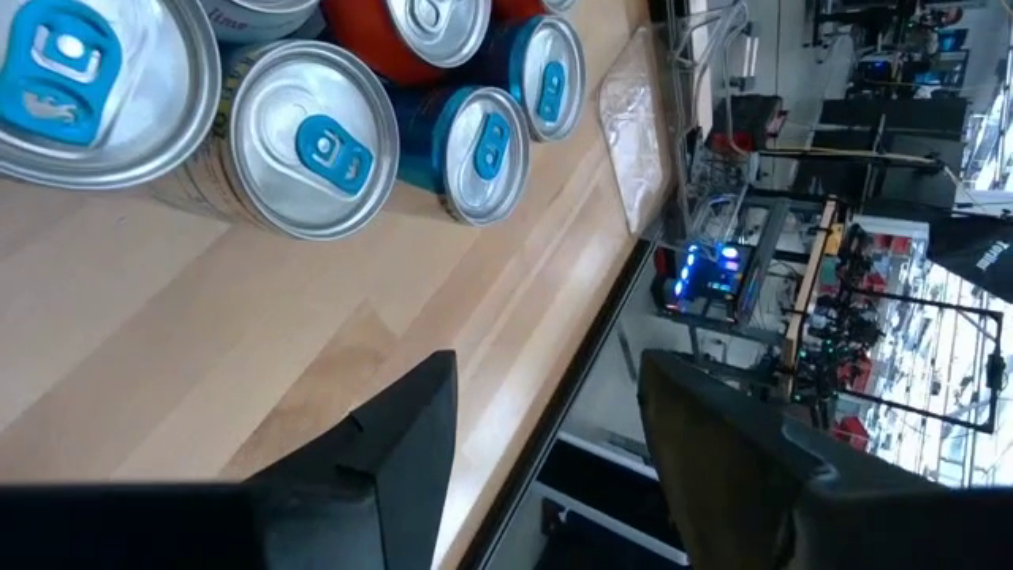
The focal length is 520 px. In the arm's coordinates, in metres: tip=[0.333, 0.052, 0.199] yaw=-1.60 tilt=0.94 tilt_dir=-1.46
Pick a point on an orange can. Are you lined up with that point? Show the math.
Orange can: pixel (413, 38)
Spot straight below the gripper: (151, 259)
Gap right in the image ≈ 0.045 m
Gap up in the image ≈ 0.083 m
Image right, in the arm's axes = (cos(yaw), sin(yaw)) = (cos(-1.60), sin(-1.60)) = (-0.029, -1.000)
Image up, in the arm's axes = (-sin(yaw), cos(yaw)) = (1.000, -0.029)
Move = gap right × image right + gap up × image up = 0.045 × (-0.029, -1.000) + 0.083 × (1.000, -0.029) = (0.082, -0.047) m
Goal = tip + move = (0.333, 0.052) + (0.082, -0.047) = (0.415, 0.005) m
Length of the move = √(0.082² + (-0.047)²) = 0.095 m
Lined up (within 0.02 m)? 0.095 ≥ 0.02, so no
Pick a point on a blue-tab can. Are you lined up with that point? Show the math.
Blue-tab can: pixel (466, 140)
Spot straight below the gripper: (151, 259)
Gap right in the image ≈ 0.063 m
Gap up in the image ≈ 0.051 m
Image right, in the arm's axes = (cos(yaw), sin(yaw)) = (cos(-1.60), sin(-1.60)) = (-0.029, -1.000)
Image up, in the arm's axes = (-sin(yaw), cos(yaw)) = (1.000, -0.029)
Move = gap right × image right + gap up × image up = 0.063 × (-0.029, -1.000) + 0.051 × (1.000, -0.029) = (0.049, -0.064) m
Goal = tip + move = (0.333, 0.052) + (0.049, -0.064) = (0.382, -0.012) m
Length of the move = √(0.049² + (-0.064)²) = 0.081 m
Lined up (within 0.02 m)? 0.081 ≥ 0.02, so no
